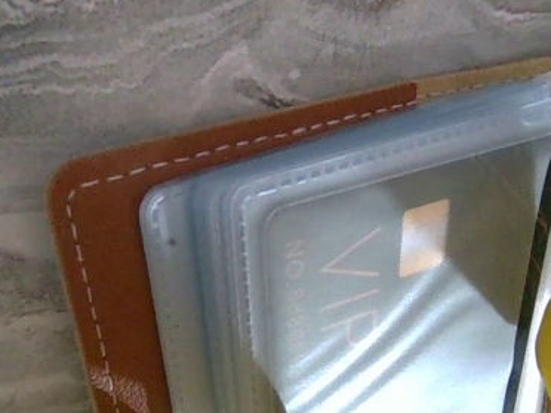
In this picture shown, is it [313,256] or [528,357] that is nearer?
[313,256]

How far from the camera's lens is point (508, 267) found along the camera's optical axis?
100 mm

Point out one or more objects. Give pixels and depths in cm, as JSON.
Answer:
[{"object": "brown leather card holder", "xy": [104, 270], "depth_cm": 7.2}]

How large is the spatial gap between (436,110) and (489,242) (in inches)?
0.90

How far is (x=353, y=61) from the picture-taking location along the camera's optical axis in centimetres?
8.9

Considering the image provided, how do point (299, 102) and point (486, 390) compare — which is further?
point (486, 390)

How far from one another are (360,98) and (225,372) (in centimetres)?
4.4

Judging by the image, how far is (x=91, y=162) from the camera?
71 millimetres

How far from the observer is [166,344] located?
78 millimetres

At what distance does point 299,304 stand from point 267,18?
1.53 inches

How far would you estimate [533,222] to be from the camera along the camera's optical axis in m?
0.099

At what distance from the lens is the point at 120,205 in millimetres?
71

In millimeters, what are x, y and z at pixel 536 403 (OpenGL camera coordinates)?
(59, -45, -134)

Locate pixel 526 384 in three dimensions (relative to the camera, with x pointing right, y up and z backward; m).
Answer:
(0.052, -0.037, -0.124)

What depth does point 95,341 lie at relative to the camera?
75 millimetres

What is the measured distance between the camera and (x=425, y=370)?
3.95 inches

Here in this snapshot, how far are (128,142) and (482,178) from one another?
0.052m
